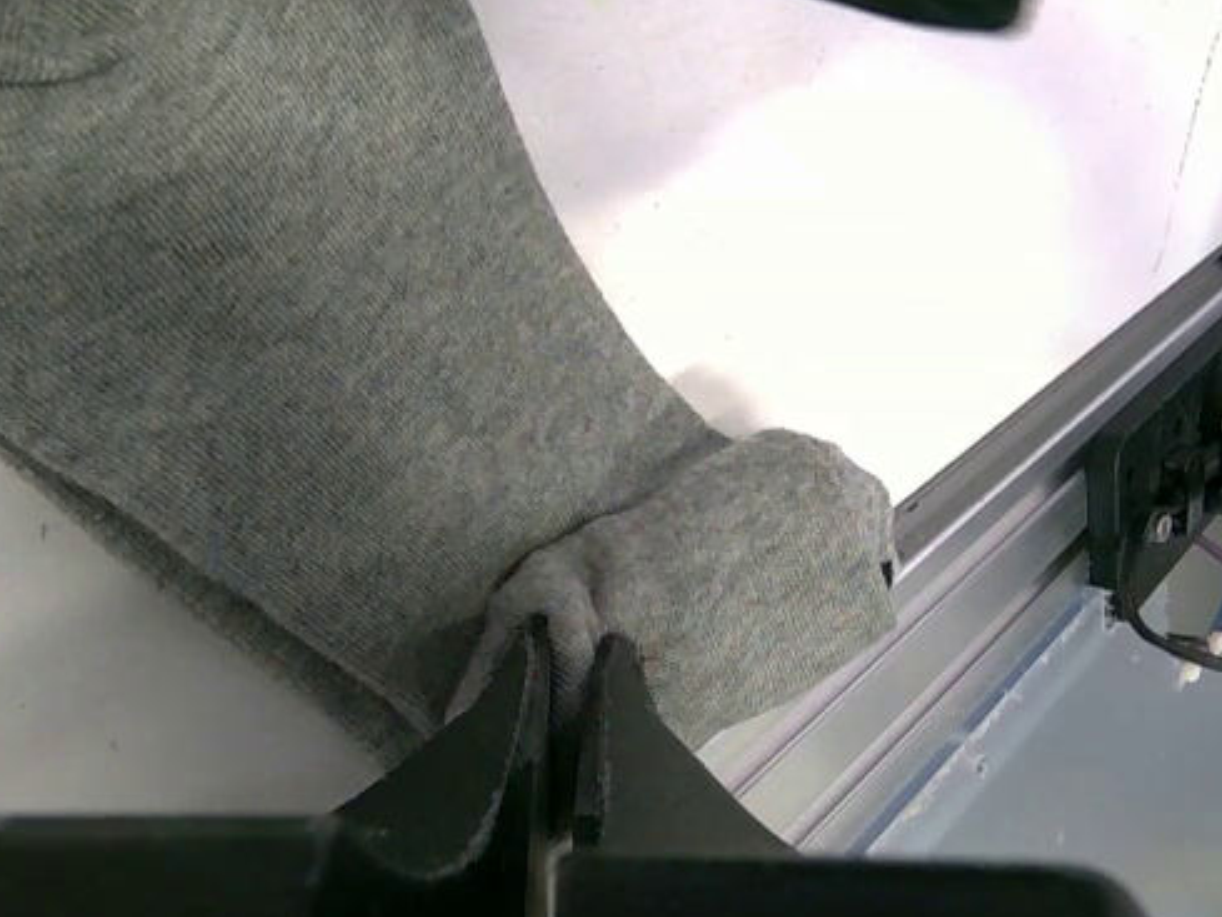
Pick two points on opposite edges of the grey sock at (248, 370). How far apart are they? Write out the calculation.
True size ≈ 8.1 cm
Edge pixels: (75, 512), (524, 146)
Size in the image = √((524 − 75)² + (512 − 146)²) = 579 px
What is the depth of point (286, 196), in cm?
12.5
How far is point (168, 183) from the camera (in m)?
0.115
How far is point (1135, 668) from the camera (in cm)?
36.5
